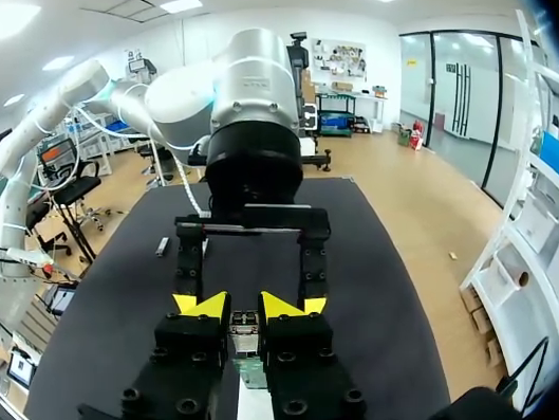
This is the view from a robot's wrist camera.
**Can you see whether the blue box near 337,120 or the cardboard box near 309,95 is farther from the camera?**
The blue box.

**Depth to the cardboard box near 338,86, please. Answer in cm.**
About 316.5 centimetres.

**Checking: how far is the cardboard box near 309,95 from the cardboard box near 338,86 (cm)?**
About 102.5 centimetres.

